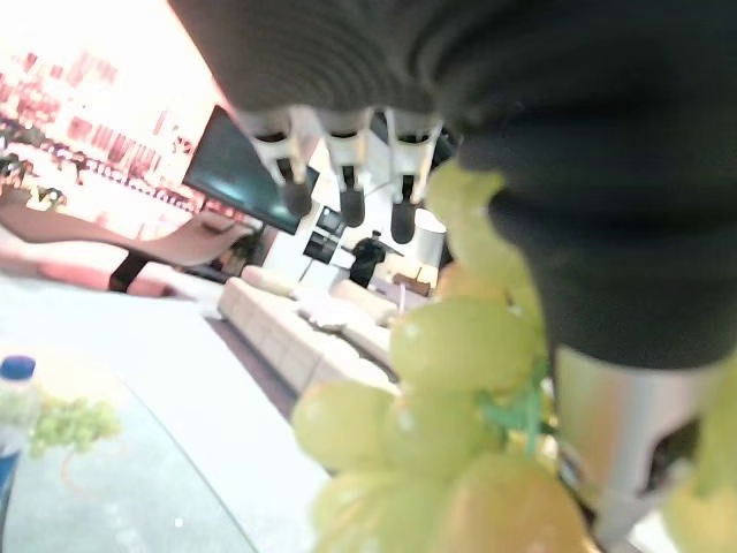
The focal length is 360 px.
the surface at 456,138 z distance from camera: 6.5 cm.
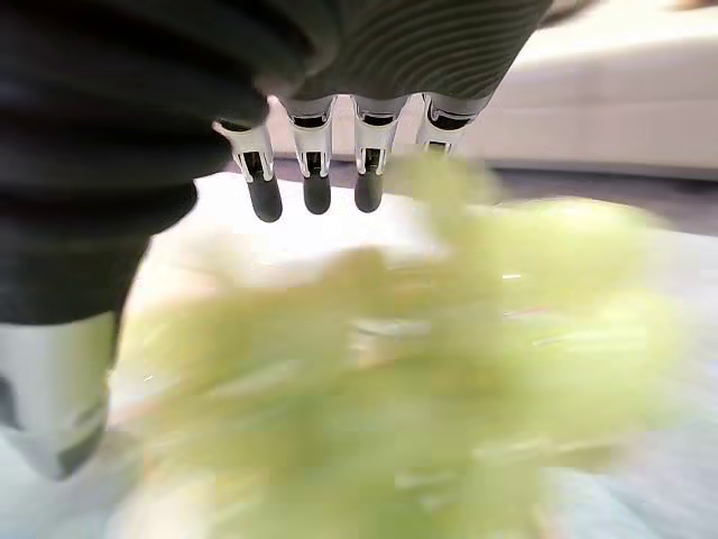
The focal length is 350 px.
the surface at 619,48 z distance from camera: 75.2 cm.
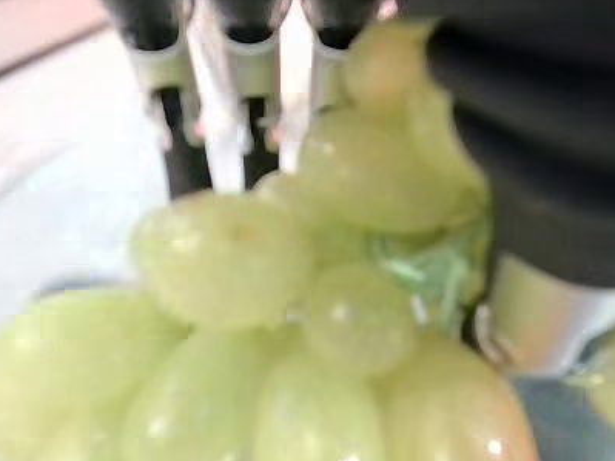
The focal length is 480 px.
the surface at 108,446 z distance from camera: 8.5 cm.
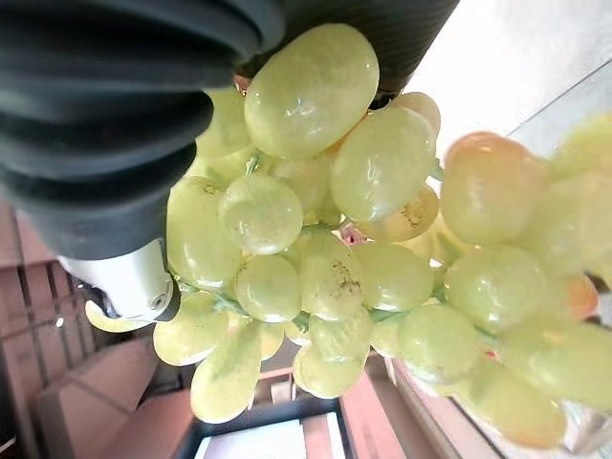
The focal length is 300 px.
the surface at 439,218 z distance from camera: 10.3 cm.
